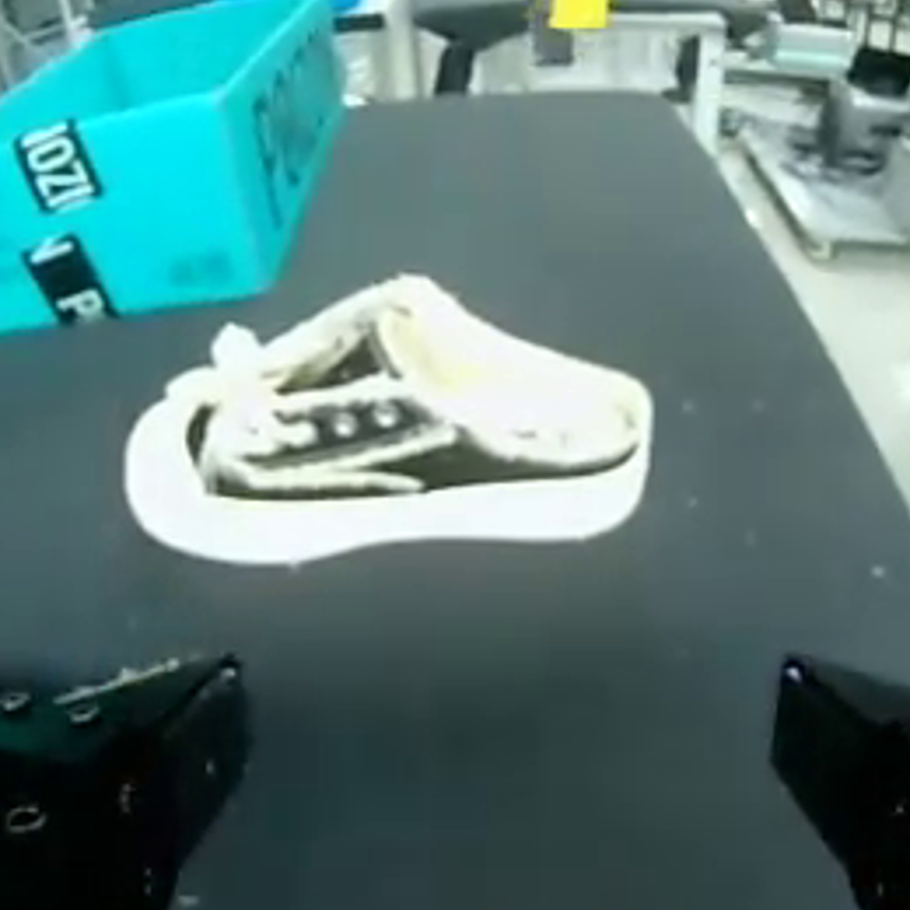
[request] How wide do my fingers need to spread to hold the shoe (m)? Use a full sentence.
[reply] A gripper closing on the shoe needs an opening of about 0.120 m.
